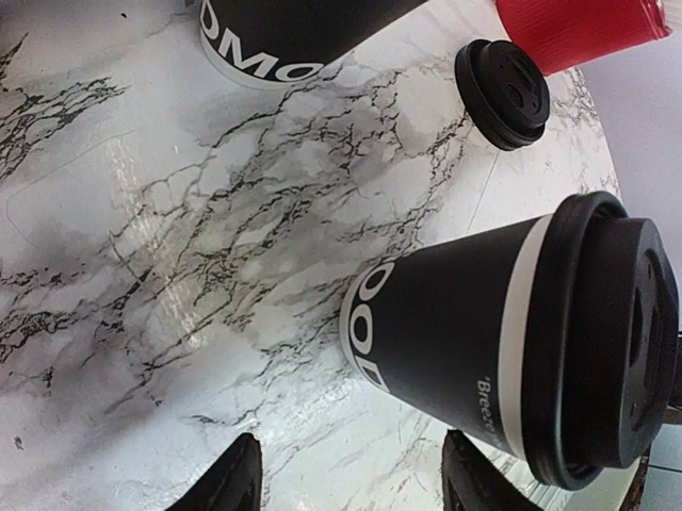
Counting pixel columns from the left edge, does the red cup come after the middle column? yes
If the arm jogs its gripper a bit to the right in the camera image, does that move it away from or toward the black lid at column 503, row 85? toward
